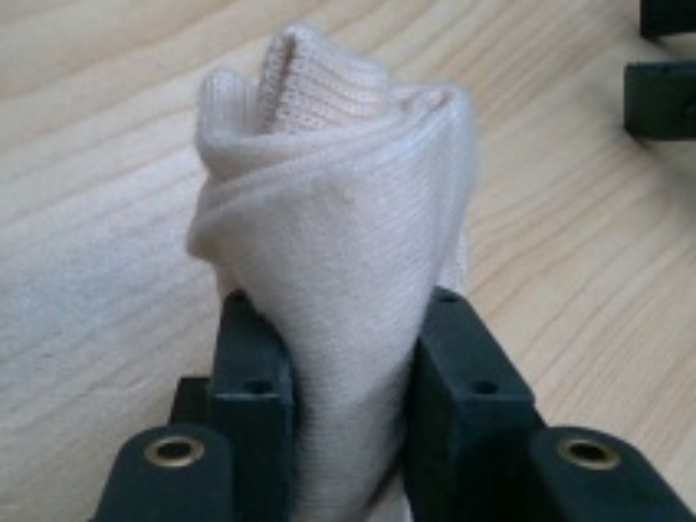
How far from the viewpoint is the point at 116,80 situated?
0.542ft

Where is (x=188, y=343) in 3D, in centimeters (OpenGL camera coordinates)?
(-3.2, -1.6, -13.8)

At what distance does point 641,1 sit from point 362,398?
0.228 meters

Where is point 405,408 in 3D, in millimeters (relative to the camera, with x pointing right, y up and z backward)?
(7, -19, -91)

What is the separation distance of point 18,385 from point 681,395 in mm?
157

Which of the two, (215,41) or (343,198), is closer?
(343,198)

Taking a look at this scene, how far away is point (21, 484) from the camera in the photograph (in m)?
0.113

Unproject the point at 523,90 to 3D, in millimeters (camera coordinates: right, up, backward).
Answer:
(52, 52, -226)

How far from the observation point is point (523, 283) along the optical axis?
18.4 centimetres

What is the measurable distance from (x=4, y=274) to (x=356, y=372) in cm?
8.0

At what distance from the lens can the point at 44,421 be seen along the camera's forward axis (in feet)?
0.391

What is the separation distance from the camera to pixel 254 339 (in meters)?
0.085

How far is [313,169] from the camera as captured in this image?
0.079 metres

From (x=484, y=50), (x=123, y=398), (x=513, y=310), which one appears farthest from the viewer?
(x=484, y=50)

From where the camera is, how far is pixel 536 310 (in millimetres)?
181

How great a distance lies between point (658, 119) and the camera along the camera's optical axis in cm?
22.4

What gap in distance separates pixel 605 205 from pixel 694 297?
3.5cm

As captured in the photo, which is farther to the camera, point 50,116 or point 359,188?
point 50,116

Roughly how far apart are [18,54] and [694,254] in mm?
191

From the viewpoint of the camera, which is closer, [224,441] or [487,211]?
[224,441]

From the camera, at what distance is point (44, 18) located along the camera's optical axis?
166 millimetres

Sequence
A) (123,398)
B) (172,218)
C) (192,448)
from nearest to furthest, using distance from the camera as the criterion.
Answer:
1. (192,448)
2. (123,398)
3. (172,218)
